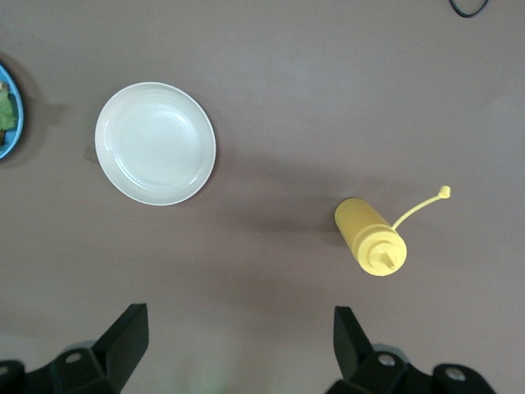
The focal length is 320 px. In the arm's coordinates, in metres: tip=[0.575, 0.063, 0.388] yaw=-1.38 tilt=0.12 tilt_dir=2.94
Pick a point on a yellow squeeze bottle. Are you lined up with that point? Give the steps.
Yellow squeeze bottle: at (378, 248)
Where the gripper would land: (266, 181)
Offset right in the image: about 0.133 m
Offset up in the image: about -0.042 m
Image right, in the arm's axes = (cos(yaw), sin(yaw)) = (cos(-1.38), sin(-1.38)) = (0.190, -0.982)
Image up, in the arm's axes = (-sin(yaw), cos(yaw)) = (0.982, 0.190)
Move = offset right * image right + offset up * image up = 0.133 * (0.190, -0.982) + (-0.042) * (0.982, 0.190) = (-0.016, -0.139) m
Goal = tip + move = (0.575, 0.063) + (-0.016, -0.139) = (0.559, -0.076) m
Distance to move = sqrt((-0.016)^2 + (-0.139)^2) = 0.140 m
Lined up (within 0.02 m)? 0.140 >= 0.02, so no
